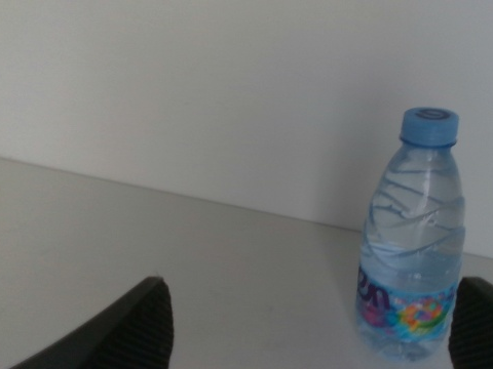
The approach depth from the fingertips to the bottle @ (417, 236) is about 6.2 in.
The bottle @ (417, 236) is positioned to the gripper's right.
